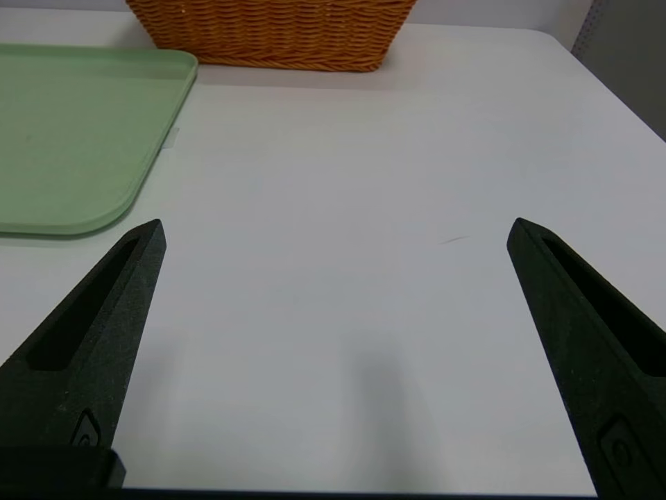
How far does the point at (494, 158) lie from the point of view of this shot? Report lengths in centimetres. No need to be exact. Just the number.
35
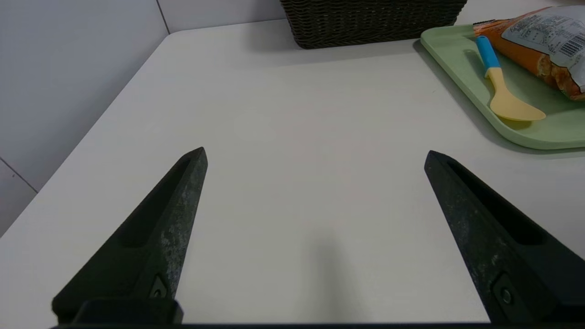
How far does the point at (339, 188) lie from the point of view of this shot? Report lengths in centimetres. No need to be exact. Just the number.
24
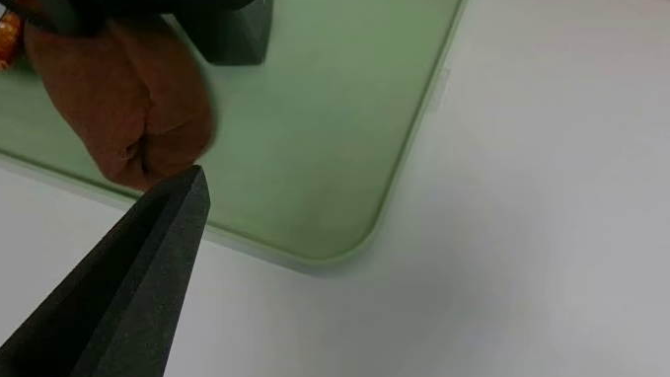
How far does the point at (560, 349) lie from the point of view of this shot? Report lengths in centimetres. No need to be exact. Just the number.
31
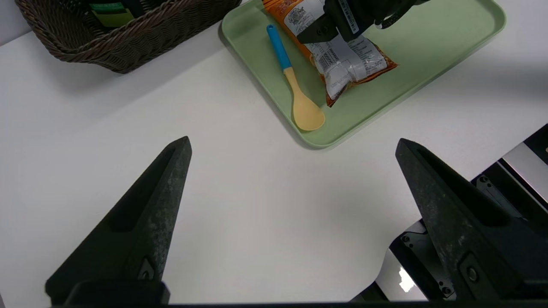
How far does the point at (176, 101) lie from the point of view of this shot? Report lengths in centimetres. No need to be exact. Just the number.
41
